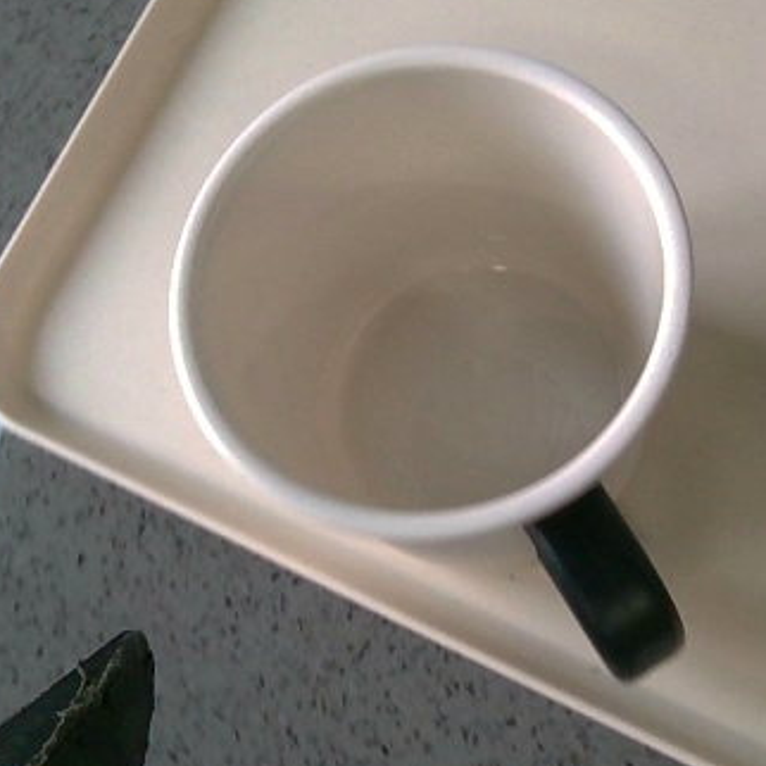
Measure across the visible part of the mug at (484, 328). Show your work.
Real size ~ 8.9 cm
Opposite edges: (377, 539), (603, 97)
Size in the image = sqrt((603 - 377)**2 + (539 - 97)**2) = 496 px
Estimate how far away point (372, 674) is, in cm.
24.1
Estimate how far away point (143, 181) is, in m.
0.28
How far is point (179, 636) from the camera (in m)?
0.25
